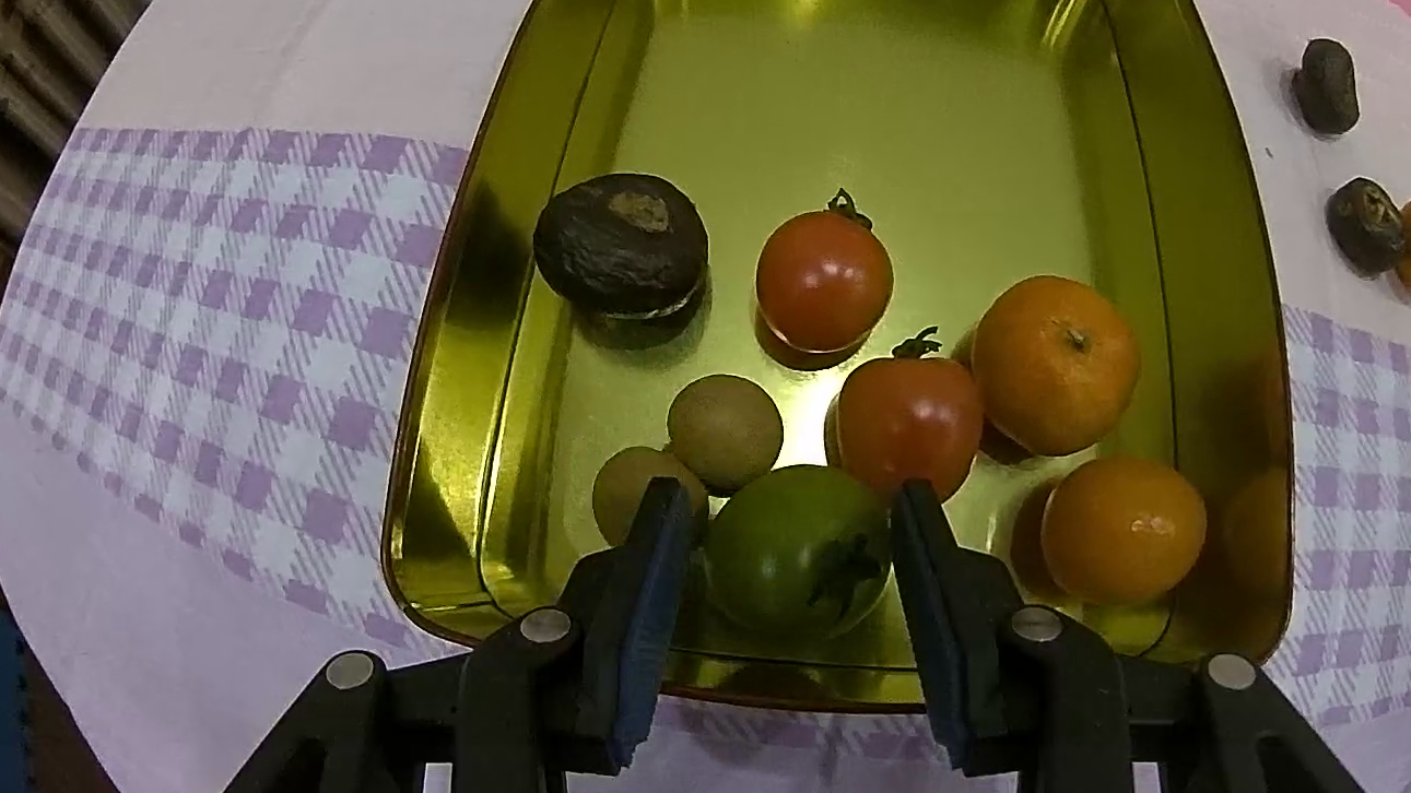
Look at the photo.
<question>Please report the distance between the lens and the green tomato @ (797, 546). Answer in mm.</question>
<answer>110 mm.</answer>
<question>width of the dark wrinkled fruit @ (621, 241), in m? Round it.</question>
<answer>0.04 m.</answer>
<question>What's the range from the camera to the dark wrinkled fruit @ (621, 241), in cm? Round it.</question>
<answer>14 cm.</answer>
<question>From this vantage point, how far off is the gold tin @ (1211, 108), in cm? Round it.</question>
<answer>15 cm.</answer>
